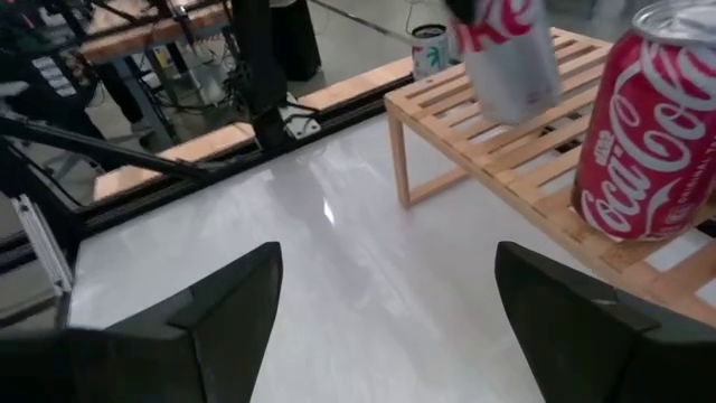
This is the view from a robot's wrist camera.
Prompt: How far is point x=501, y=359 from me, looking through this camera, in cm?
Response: 34.8

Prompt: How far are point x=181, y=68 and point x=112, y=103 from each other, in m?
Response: 0.565

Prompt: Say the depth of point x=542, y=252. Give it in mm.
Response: 426

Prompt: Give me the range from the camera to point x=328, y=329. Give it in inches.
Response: 15.9

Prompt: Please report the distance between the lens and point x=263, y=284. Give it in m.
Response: 0.087

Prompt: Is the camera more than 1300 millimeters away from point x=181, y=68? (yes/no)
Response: yes

